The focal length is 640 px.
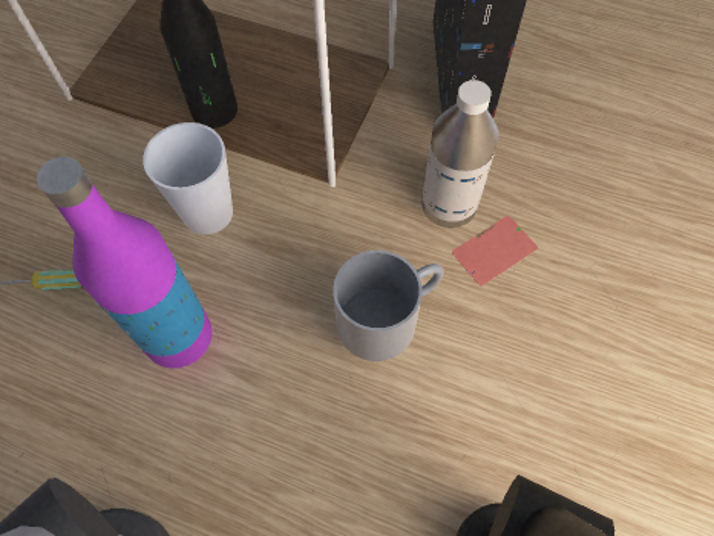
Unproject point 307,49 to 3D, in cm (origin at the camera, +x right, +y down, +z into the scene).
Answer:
(-6.7, -29.2, 87.1)

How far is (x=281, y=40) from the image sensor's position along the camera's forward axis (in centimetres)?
87.9

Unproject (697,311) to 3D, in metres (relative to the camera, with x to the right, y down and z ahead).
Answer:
(0.373, 0.048, 0.706)

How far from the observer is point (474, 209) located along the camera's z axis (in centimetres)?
73.6

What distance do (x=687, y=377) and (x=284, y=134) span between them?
53.7 centimetres

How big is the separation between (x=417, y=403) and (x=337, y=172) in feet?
0.986

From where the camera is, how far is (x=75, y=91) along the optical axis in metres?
0.842

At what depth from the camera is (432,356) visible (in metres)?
0.685

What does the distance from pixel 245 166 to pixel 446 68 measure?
0.270 meters

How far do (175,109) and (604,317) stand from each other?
57.8 cm

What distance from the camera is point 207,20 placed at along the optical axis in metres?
0.690

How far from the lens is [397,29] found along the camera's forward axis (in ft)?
2.945

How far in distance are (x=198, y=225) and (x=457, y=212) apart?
0.293m

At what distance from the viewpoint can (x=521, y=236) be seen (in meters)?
0.749

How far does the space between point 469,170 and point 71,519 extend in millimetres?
467

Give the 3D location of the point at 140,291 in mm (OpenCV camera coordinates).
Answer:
(-176, 19, 520)

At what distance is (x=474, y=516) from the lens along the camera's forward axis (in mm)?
580

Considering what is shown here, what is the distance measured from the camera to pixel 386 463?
24.99 inches
